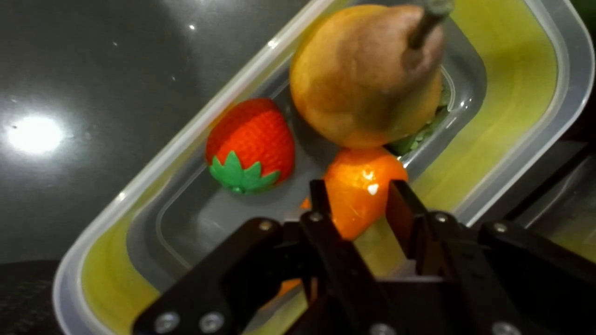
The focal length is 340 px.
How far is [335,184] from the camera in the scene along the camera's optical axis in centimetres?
17.2

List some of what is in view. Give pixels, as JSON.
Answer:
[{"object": "pear", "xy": [359, 78]}]

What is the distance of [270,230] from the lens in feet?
0.379

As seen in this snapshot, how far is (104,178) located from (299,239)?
0.132 m

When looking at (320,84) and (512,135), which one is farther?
(512,135)

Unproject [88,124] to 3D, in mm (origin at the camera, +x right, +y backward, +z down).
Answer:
(-115, -187, -24)

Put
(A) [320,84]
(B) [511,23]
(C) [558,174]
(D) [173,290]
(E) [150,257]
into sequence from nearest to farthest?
(D) [173,290] → (A) [320,84] → (B) [511,23] → (E) [150,257] → (C) [558,174]

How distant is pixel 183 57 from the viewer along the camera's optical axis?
0.619 feet

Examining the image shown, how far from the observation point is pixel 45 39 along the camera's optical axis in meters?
0.179

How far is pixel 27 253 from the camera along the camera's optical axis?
0.193 metres

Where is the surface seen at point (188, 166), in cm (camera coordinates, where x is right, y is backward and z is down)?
(-6.3, -19.6, -0.1)

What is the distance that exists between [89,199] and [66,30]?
9.1cm

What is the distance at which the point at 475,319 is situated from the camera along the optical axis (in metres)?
0.072

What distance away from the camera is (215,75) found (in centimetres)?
19.2

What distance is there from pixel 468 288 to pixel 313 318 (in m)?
0.038

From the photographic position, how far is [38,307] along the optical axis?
0.198 meters

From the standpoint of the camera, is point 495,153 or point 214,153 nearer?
point 214,153

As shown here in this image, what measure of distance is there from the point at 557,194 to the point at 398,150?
95 millimetres
